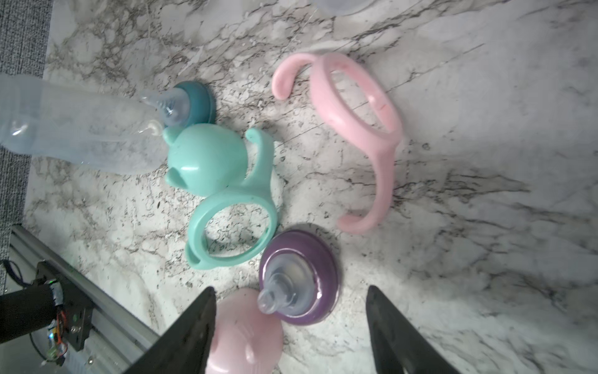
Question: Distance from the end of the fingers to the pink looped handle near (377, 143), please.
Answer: Approximately 8.5 cm.

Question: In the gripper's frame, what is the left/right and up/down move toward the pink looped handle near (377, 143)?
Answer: Right 4.5 cm; up 5.5 cm.

